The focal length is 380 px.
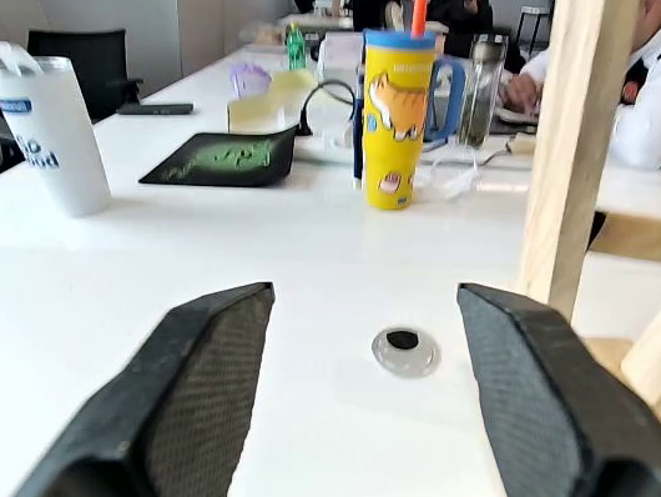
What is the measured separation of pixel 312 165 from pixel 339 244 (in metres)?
0.273

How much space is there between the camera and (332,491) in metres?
0.225

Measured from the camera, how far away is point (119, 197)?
58.8cm

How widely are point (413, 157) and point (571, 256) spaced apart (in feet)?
1.195

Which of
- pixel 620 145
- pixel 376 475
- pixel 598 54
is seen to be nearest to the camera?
pixel 598 54

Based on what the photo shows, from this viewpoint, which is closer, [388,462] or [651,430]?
[651,430]

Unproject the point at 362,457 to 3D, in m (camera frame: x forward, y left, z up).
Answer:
(0.242, -0.021, -0.138)

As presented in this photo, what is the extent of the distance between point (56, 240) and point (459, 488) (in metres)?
0.510

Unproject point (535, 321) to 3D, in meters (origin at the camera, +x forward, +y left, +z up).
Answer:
(0.066, -0.038, -0.013)

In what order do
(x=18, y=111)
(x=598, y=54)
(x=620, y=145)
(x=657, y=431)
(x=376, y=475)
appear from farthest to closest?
(x=620, y=145) > (x=18, y=111) > (x=376, y=475) > (x=598, y=54) > (x=657, y=431)

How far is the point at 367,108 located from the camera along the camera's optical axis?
0.494m

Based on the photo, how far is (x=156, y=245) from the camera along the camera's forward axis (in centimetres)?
47.3

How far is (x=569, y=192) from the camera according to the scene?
0.537 ft

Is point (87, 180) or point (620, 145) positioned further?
point (620, 145)

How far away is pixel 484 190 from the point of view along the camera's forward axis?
0.602 metres

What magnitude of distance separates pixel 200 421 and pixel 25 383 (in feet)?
1.077

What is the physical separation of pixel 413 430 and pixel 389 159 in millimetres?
356

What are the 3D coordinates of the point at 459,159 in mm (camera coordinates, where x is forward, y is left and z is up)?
(709, -246, 169)

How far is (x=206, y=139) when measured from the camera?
0.816 metres

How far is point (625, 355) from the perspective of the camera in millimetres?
264

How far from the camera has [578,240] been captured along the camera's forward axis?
0.568 feet

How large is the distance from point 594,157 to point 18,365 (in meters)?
0.421

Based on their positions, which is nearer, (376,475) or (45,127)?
(376,475)
